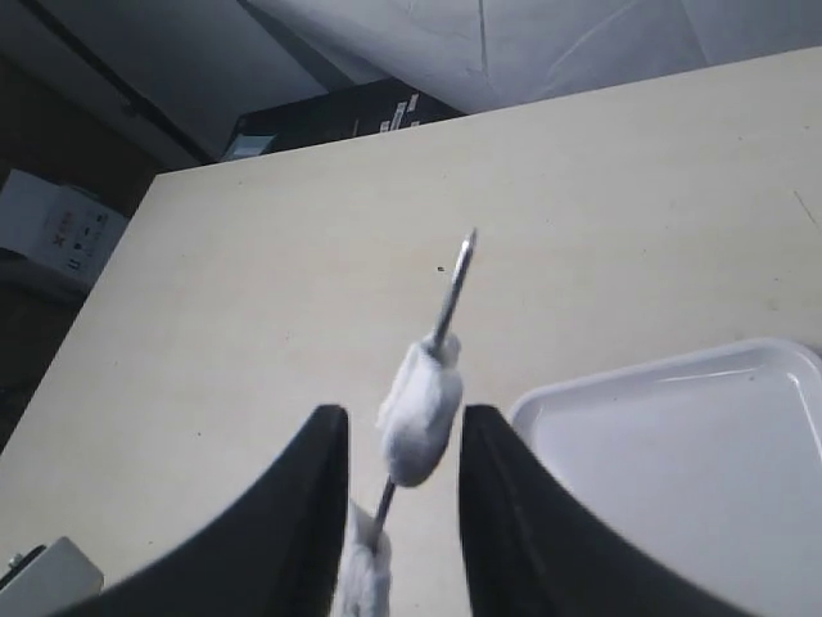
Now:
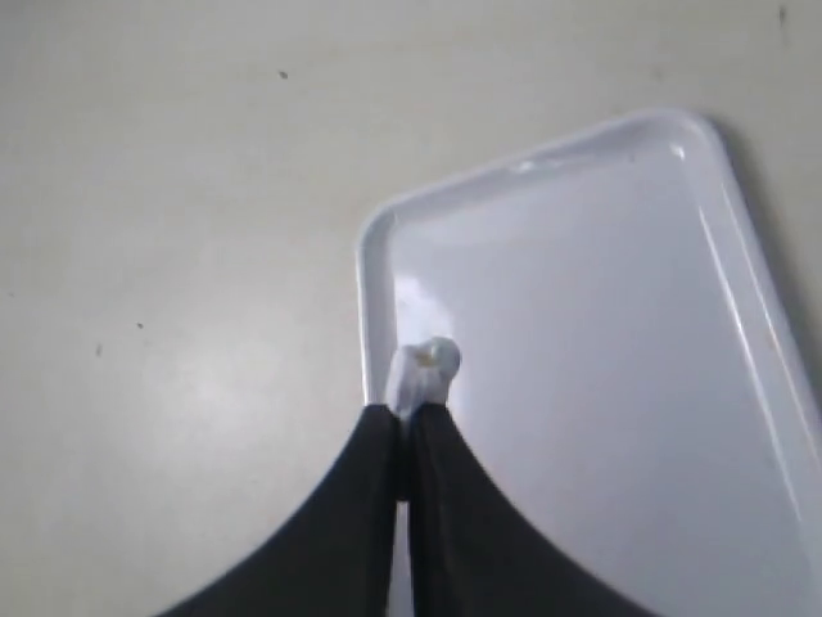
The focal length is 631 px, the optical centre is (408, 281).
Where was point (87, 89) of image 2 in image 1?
[275, 269]
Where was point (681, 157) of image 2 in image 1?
[793, 380]
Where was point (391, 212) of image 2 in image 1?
[537, 401]
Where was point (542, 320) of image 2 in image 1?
[674, 513]
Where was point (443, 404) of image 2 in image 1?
on the gripper
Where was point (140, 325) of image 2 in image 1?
hidden
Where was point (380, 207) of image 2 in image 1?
[526, 395]
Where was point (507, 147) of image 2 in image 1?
[637, 354]
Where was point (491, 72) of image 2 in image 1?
[621, 289]
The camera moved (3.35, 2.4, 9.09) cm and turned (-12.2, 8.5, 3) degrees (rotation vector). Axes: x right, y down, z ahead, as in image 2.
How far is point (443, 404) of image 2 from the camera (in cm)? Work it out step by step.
Match in image 1: it moves with the camera, so can't triangulate
Estimated depth ~ 11.9 cm
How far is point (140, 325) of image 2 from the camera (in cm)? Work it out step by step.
Match in image 1: hidden, so can't triangulate
Estimated depth ~ 45.6 cm
